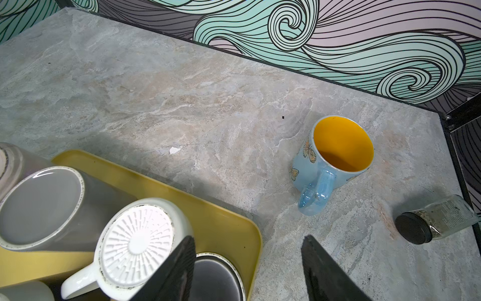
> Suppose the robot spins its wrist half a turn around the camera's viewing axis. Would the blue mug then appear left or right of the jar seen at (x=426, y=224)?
Right.
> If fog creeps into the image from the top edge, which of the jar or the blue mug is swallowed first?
The blue mug.
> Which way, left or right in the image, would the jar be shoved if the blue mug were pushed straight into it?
Right.
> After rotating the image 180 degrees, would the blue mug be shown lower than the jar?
Yes.
